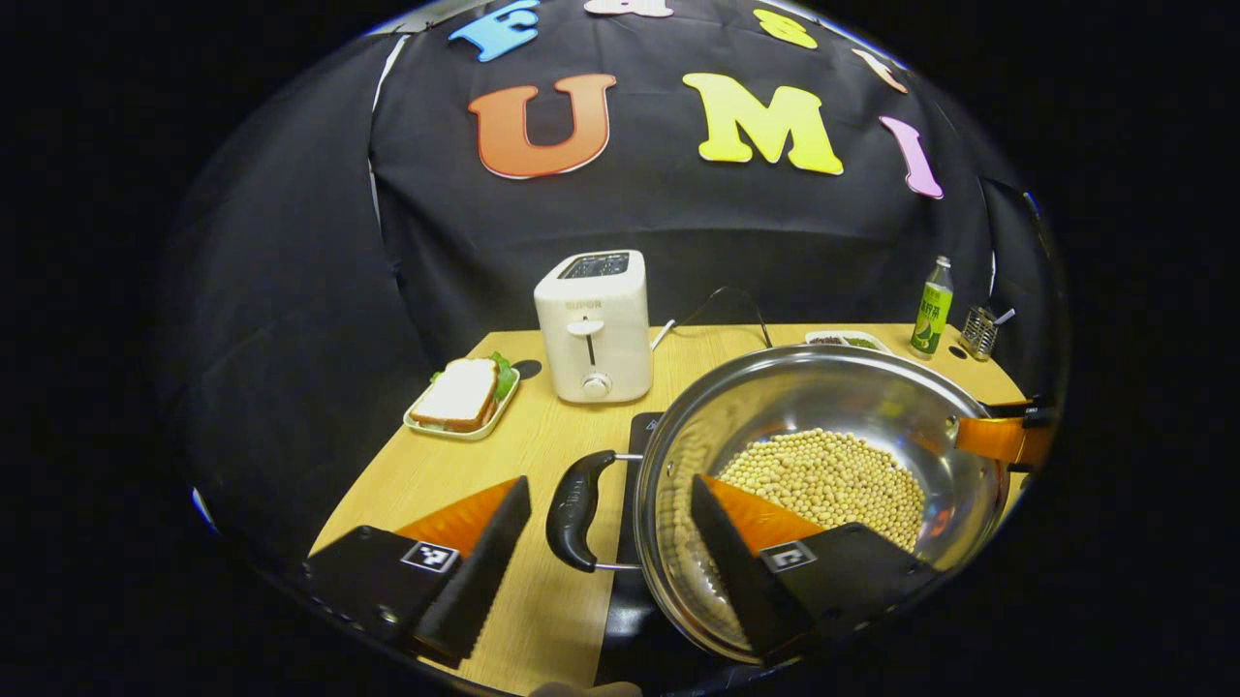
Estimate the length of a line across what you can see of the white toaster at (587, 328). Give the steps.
Actual size: about 11.5 cm
Edges: (542, 332), (648, 323)
Size in pixels = sqrt((648 - 542)^2 + (332 - 323)^2) = 106 px
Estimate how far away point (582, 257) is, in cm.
44.3
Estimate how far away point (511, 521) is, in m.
0.105
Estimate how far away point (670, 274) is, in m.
0.577
